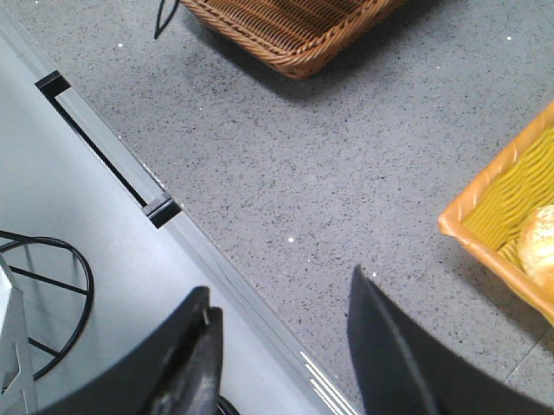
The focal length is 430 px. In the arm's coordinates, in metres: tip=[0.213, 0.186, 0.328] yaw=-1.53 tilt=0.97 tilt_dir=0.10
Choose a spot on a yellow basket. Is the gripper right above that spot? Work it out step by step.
Yellow basket: at (486, 216)
Going straight down, the gripper lands: below the image
Error right in the image ≈ 0.126 m
Error up in the image ≈ 0.114 m
Image right, in the arm's axes = (cos(yaw), sin(yaw)) = (cos(-1.53), sin(-1.53)) = (0.041, -0.999)
Image up, in the arm's axes = (-sin(yaw), cos(yaw)) = (0.999, 0.041)
Move = error right × image right + error up × image up = 0.126 × (0.041, -0.999) + 0.114 × (0.999, 0.041) = (0.119, -0.121) m
Goal = tip + move = (0.213, 0.186) + (0.119, -0.121) = (0.332, 0.065) m
Length of the move = √(0.119² + (-0.121)²) = 0.170 m
Lined up (within 0.02 m)? 0.170 ≥ 0.02, so no
